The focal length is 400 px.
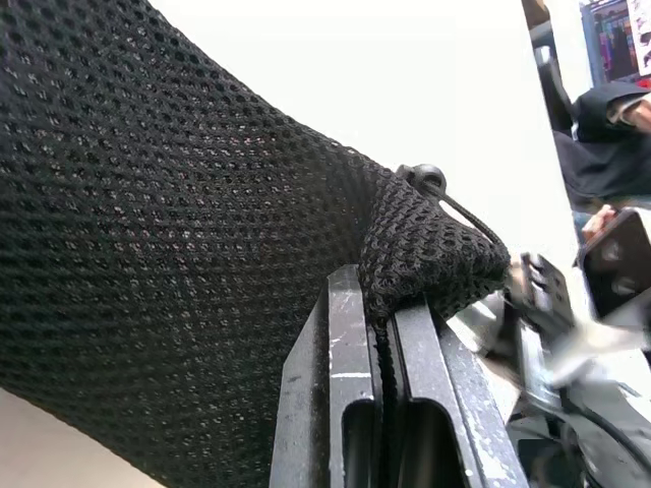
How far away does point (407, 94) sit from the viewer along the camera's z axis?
0.850 feet

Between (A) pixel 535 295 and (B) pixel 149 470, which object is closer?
(B) pixel 149 470

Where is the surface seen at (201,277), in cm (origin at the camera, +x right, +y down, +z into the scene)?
(-2.8, 0.7, 9.4)

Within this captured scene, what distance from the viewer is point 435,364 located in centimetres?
6.1

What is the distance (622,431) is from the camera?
0.222 meters

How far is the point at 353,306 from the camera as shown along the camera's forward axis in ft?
0.232

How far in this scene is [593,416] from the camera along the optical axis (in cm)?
22.5

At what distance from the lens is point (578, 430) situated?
0.239 metres

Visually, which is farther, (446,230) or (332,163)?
(332,163)

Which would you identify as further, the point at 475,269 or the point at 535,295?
the point at 535,295

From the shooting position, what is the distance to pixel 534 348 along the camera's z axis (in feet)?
0.630

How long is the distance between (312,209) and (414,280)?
0.146 feet

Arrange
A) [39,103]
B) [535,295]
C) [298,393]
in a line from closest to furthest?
[298,393] < [39,103] < [535,295]

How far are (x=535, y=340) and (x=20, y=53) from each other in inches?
8.44

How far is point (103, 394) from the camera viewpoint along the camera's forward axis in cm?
8.6

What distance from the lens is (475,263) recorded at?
0.076 m

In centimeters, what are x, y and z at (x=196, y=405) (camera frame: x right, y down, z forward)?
(-2.9, 3.6, 9.1)

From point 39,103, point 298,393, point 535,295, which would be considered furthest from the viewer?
point 535,295

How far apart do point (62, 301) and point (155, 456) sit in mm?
39

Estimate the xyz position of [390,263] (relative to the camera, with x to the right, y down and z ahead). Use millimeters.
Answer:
(12, 3, 73)

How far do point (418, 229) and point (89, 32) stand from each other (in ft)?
0.272

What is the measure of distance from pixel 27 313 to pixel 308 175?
0.070 m

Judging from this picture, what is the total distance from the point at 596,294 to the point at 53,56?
207 millimetres
